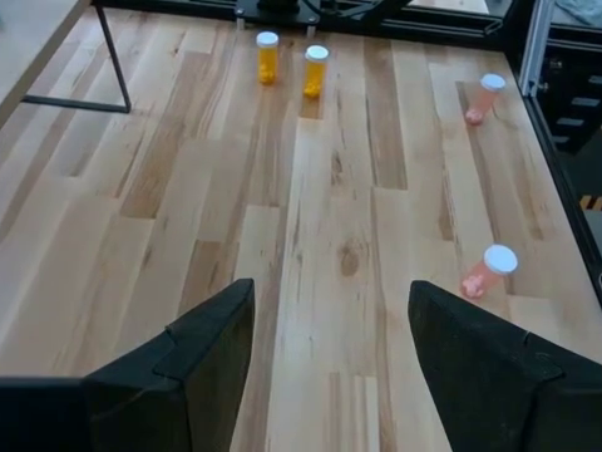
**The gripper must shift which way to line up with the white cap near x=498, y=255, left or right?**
right

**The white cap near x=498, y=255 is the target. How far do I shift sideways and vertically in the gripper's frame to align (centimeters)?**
right 15.9 centimeters, down 8.5 centimeters

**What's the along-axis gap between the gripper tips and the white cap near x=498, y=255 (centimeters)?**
22.6 centimeters

